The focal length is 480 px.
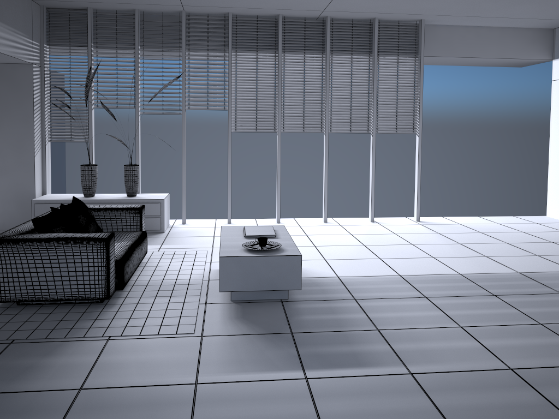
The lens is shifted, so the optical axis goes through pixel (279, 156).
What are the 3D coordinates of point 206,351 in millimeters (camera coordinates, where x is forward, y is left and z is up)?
(2989, 456, -1213)

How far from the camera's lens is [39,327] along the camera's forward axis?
332 centimetres

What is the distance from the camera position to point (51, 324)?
3355 mm

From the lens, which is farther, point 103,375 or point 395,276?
point 395,276

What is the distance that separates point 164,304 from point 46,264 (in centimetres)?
93

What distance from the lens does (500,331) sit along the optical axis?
10.9ft

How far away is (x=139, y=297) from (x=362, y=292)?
1.86 meters

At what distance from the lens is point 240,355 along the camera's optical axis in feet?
9.61

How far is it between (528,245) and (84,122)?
611 centimetres

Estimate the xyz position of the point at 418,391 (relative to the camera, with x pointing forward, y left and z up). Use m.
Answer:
(2.55, -0.74, -1.25)

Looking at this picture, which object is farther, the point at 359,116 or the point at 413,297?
the point at 359,116

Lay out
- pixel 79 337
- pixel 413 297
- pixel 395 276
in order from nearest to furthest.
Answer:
1. pixel 79 337
2. pixel 413 297
3. pixel 395 276

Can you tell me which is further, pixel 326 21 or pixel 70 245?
pixel 326 21

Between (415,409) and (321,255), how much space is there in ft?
9.69

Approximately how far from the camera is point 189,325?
11.1ft

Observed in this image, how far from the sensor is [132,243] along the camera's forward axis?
14.6ft

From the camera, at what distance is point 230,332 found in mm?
3267

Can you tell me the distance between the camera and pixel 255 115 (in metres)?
7.12

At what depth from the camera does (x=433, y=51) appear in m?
7.58

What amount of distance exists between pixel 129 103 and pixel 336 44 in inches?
124

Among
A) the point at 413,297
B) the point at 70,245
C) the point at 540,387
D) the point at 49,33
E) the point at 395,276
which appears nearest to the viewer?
the point at 540,387

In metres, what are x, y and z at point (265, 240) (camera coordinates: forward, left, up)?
(3.98, 0.12, -0.70)

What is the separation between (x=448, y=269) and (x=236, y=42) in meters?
4.27
